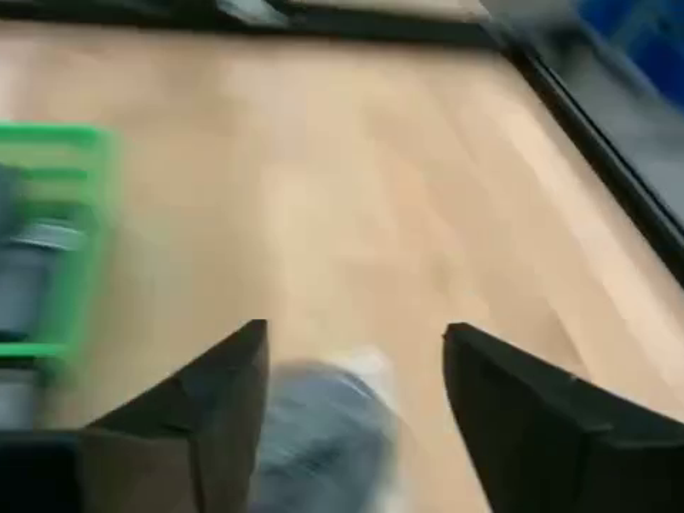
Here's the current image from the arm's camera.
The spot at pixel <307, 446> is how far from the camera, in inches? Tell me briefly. The distance from the camera to the spot at pixel <307, 446> is 8.6 in.
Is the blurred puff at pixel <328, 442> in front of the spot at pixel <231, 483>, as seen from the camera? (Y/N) N
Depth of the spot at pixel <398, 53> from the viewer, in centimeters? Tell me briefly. The distance from the camera to the spot at pixel <398, 53> is 52.9 cm.
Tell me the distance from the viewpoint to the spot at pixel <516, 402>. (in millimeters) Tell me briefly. Looking through the camera, the spot at pixel <516, 402> is about 73 mm away.
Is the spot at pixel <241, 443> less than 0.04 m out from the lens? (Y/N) N
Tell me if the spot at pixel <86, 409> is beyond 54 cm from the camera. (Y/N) N
